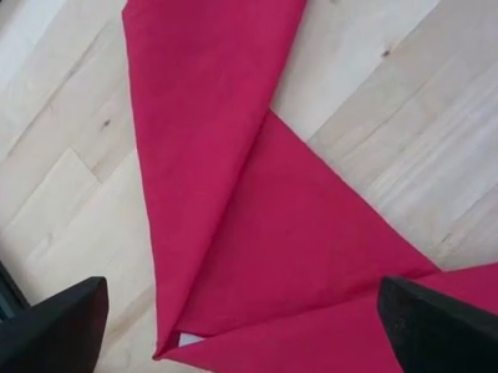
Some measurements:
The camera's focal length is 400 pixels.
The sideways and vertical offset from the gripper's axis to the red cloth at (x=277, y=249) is 3.1 cm right and 4.2 cm down.
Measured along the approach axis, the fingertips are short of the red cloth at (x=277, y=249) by 13.4 cm.
